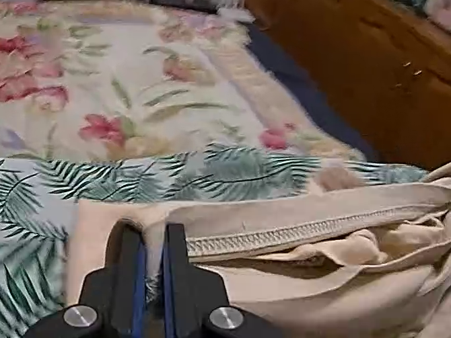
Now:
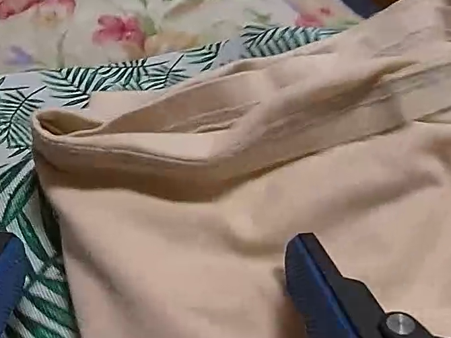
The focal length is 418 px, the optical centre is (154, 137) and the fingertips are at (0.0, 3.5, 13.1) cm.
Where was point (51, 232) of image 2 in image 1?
[45, 292]
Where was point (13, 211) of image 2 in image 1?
[20, 272]
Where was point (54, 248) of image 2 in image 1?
[46, 298]
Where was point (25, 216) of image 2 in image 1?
[28, 277]
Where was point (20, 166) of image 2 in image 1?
[30, 244]
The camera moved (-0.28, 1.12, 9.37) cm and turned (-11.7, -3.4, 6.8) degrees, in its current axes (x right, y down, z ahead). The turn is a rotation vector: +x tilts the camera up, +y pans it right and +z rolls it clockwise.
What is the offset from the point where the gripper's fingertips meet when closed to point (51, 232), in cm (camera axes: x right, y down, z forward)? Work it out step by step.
In image 1: (45, 292)
Lens distortion: too large to triangulate
Depth by eye ~ 15.0 cm
Right of the camera ~ -3.8 cm
Down from the camera ~ 3.6 cm
From the fingertips = (right, down, depth) - fingertips = (-3.8, 3.6, 15.0) - (0.0, 3.5, 13.1) = (-3.8, 0.1, 1.9) cm
Is that point where the fingertips would close? no
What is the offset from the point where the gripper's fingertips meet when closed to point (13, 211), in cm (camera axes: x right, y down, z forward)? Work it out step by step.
In image 1: (20, 272)
Lens distortion: too large to triangulate
Depth by eye ~ 15.3 cm
Right of the camera ~ -5.4 cm
Down from the camera ~ 2.9 cm
From the fingertips = (right, down, depth) - fingertips = (-5.4, 2.9, 15.3) - (0.0, 3.5, 13.1) = (-5.4, -0.6, 2.2) cm
Is that point where the fingertips would close? no
